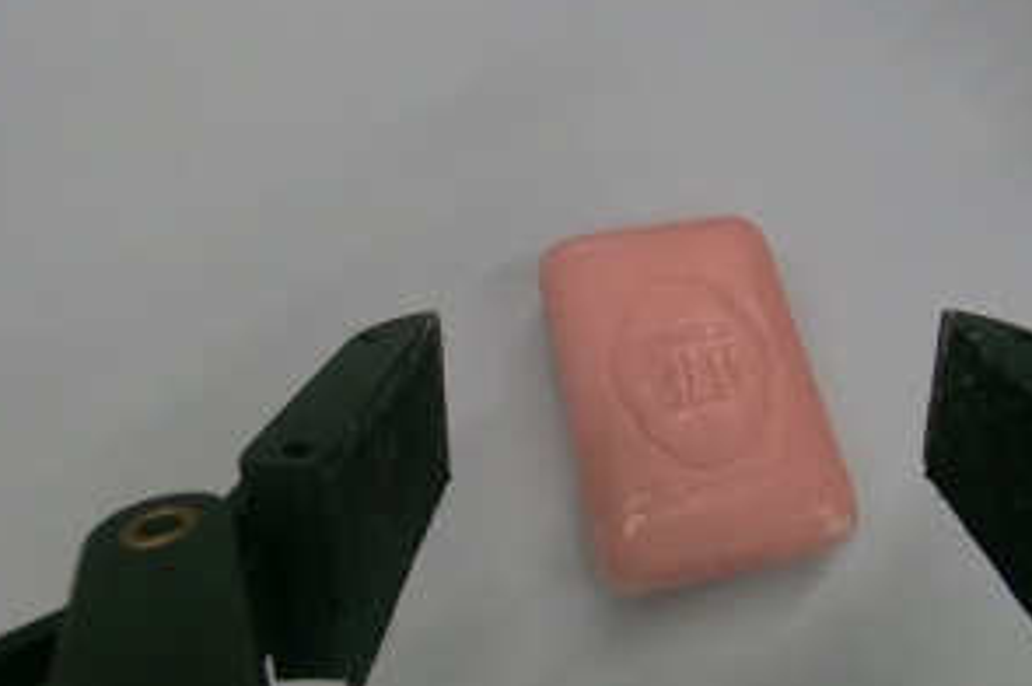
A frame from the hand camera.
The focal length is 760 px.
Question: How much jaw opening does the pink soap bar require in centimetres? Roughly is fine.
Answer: Around 5 centimetres

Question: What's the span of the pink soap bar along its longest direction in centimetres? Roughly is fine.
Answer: Around 8 centimetres

